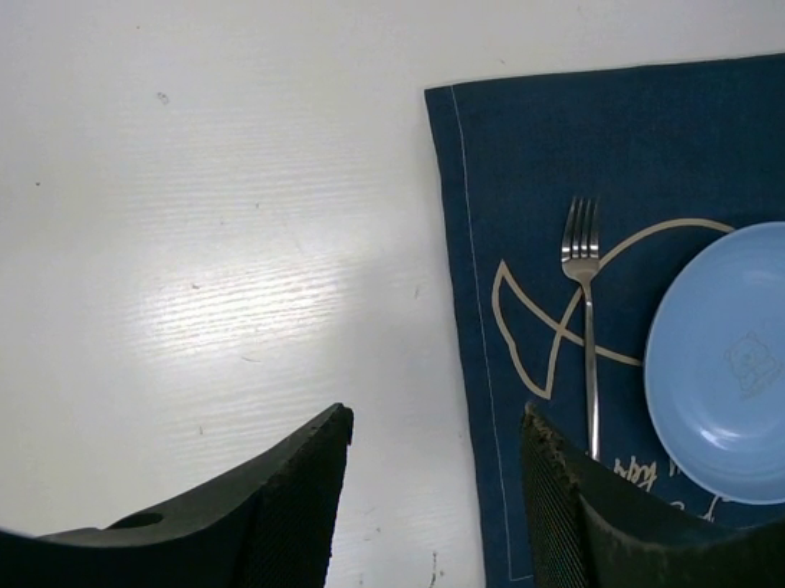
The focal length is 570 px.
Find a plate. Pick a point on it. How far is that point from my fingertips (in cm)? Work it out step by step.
Where the fingertips would meet: pixel (429, 413), depth ≈ 14.9 cm
Plate: pixel (774, 351), depth ≈ 41.6 cm
Forward = object depth - fingertip depth = 41.6 - 14.9 = 26.7 cm
Right of the fingertips ≈ 24.5 cm
Down from the fingertips ≈ -1.6 cm
Total distance = √(forward² + right² + down²) = √(26.7² + 24.5² + (-1.6)²) = 36.3 cm
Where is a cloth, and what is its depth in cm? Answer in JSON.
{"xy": [693, 151], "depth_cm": 39.2}
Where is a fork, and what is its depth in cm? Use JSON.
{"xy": [582, 240], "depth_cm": 38.4}
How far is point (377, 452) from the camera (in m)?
0.380
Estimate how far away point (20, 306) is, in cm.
33.7
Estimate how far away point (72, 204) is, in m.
0.336
